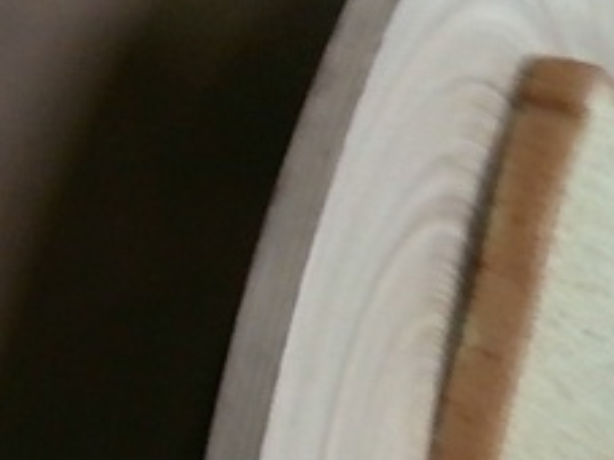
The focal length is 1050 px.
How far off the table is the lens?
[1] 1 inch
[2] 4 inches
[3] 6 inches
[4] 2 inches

2

